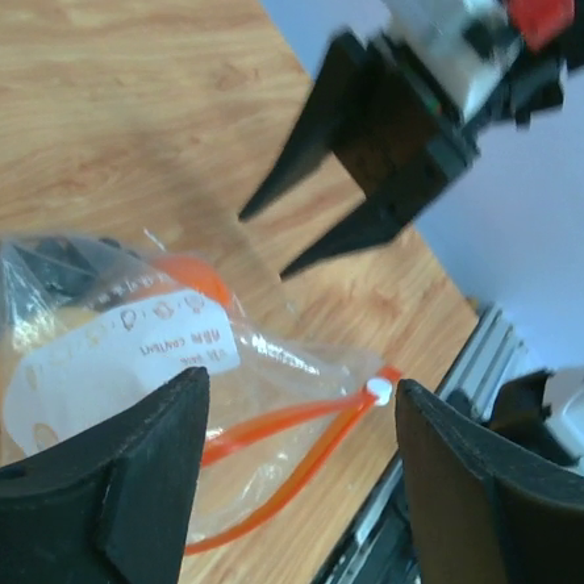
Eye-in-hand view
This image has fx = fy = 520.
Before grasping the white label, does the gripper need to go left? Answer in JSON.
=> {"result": true}
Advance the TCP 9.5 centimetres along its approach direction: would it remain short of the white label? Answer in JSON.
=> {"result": false}
